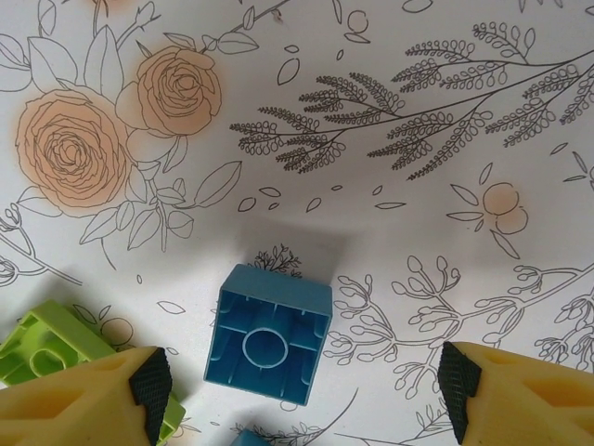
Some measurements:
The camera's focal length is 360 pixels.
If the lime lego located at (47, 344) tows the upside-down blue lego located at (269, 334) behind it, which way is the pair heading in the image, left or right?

left

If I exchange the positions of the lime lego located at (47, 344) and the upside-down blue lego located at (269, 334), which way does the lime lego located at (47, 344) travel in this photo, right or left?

right

